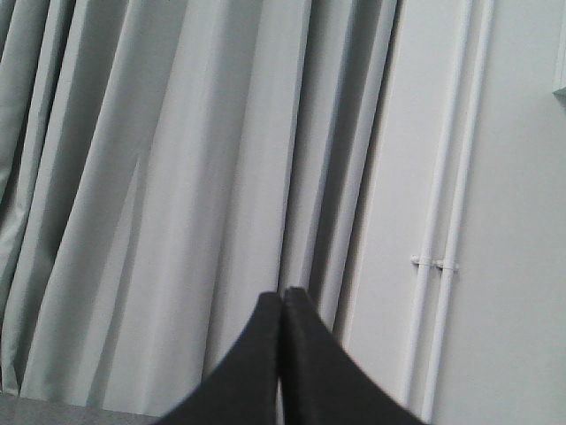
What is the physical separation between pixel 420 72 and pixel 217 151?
1.406 feet

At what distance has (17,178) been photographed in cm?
74.9

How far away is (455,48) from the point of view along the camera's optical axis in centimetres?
86.3

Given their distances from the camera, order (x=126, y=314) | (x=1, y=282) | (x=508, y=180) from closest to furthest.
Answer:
1. (x=1, y=282)
2. (x=126, y=314)
3. (x=508, y=180)

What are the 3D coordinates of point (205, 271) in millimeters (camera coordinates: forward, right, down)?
(781, -145, 123)

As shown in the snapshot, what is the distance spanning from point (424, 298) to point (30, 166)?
0.73 meters

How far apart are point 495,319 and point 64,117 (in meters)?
0.86

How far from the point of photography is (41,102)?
0.74 meters

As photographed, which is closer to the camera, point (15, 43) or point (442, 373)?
point (15, 43)

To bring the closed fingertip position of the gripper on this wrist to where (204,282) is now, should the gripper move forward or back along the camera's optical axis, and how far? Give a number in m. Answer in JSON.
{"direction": "forward", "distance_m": 0.662}

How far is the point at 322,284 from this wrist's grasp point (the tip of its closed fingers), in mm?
716

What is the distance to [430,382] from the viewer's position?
0.80m

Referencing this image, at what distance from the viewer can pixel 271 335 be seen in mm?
89

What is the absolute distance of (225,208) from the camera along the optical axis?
816 mm

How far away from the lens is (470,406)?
0.82 metres

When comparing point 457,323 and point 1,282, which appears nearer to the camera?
point 1,282

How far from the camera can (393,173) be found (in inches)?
33.12

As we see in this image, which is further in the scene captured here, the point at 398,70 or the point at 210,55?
the point at 398,70

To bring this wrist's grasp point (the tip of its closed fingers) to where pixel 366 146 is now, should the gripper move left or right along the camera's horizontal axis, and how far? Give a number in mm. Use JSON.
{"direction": "right", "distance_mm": 157}

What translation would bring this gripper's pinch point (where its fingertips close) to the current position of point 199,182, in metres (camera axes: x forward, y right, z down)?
(0.656, -0.156, -0.068)

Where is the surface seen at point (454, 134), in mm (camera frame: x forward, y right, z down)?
(845, 326, -133)

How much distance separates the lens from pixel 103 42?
78.6cm

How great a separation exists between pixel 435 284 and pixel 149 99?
0.64 m

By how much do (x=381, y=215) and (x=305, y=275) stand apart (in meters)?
0.19

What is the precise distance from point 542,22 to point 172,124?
29.79 inches

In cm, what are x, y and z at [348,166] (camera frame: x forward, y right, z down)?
(83.3, 12.1, -6.9)

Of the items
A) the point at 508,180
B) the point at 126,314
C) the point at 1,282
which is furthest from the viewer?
the point at 508,180
